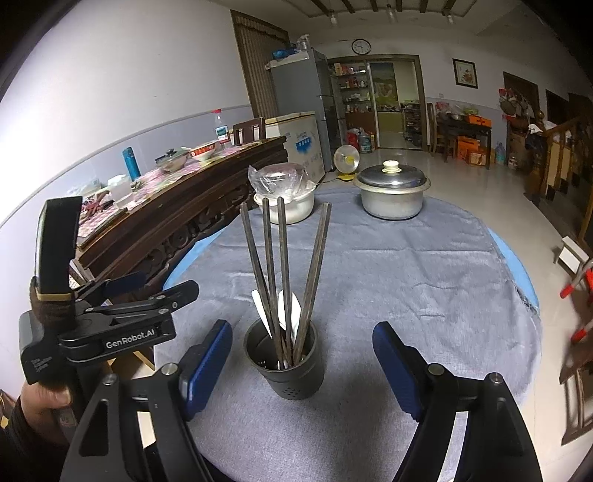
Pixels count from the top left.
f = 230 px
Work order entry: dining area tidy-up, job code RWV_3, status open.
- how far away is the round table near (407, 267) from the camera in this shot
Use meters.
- Roughly 0.42 m from the viewpoint.
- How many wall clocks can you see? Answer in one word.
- One
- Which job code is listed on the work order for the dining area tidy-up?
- The job code listed is RWV_3.
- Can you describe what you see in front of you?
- I see a utensil holder with chopsticks and white spoons between my gripper's fingers, on a table with a grey cloth and two pots, in a home with a carved wooden sideboard and a fridge further back.
